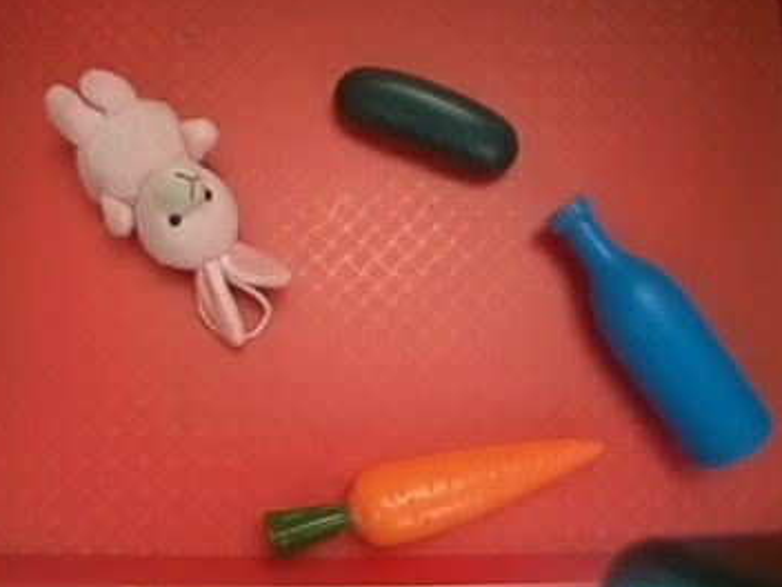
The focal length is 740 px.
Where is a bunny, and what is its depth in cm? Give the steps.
Pixel: (152, 185)
Opposite edges: (105, 71), (243, 340)
Apparent span = √((243 - 105)² + (340 - 71)²) = 302 px
Actual span ≈ 10.6 cm
Depth = focal length × actual span / apparent span = 740 × 10.6 / 302 = 26.0 cm
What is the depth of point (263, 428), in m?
0.273
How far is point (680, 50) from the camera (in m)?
0.289
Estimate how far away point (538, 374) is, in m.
0.276
